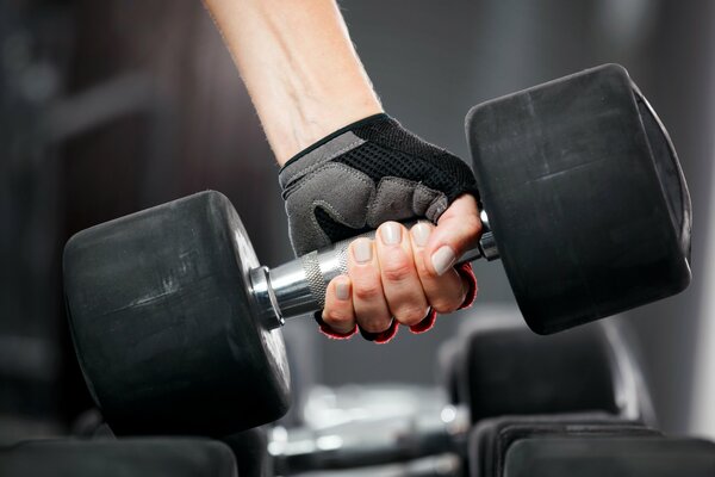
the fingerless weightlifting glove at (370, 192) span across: 11 centimeters
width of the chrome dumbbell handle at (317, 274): 3 centimeters
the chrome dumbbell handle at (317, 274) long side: 13 centimeters
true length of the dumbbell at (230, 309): 32 centimeters
